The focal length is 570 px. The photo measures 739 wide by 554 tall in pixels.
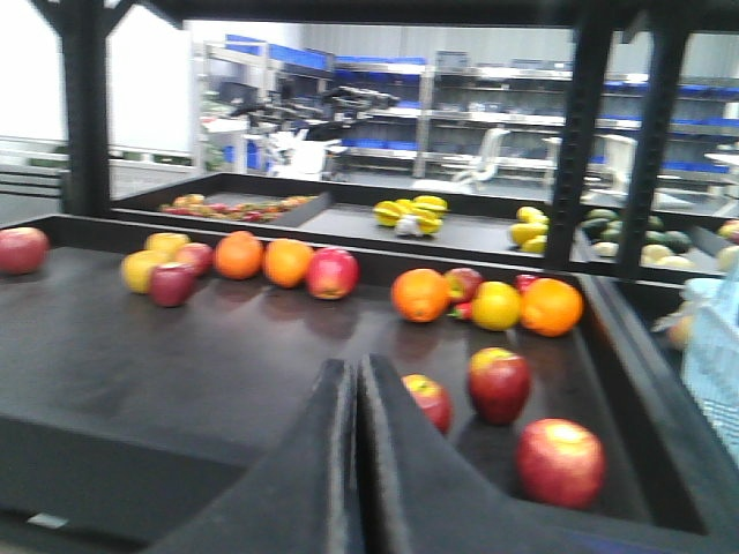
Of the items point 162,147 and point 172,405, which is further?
point 162,147

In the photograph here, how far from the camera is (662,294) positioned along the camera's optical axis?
1025mm

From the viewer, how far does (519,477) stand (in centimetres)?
57.5

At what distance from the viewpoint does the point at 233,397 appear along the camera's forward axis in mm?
695

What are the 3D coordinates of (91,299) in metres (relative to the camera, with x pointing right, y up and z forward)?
(-0.453, -0.078, 0.987)

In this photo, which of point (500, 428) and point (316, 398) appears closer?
point (316, 398)

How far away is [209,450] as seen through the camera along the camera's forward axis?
0.478 meters

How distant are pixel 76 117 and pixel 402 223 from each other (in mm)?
818

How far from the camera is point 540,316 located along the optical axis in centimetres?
91.2

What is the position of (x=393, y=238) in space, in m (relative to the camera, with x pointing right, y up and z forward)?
(0.099, 0.041, 1.529)

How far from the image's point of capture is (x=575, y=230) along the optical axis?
108.1 cm

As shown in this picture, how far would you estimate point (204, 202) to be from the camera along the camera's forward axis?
5.899 ft

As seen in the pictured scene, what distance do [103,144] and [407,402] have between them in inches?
54.14

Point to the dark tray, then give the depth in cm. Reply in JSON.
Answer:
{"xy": [174, 359], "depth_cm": 78.5}

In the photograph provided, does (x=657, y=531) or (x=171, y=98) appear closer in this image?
(x=657, y=531)

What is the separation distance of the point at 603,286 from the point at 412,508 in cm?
102.8

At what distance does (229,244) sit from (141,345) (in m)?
0.338

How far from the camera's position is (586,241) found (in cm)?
126.8
